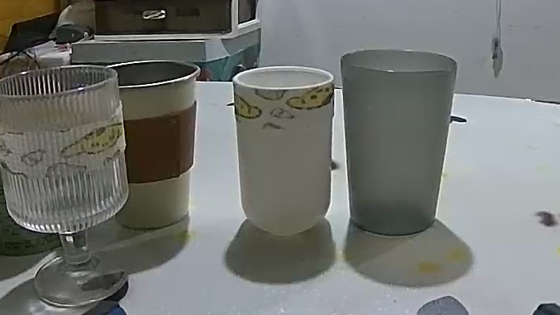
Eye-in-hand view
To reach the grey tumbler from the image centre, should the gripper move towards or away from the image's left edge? away from
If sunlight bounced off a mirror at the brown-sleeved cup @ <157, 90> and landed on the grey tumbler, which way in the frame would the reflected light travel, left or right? right
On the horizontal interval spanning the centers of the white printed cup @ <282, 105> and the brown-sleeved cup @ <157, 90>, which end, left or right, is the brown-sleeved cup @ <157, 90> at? left
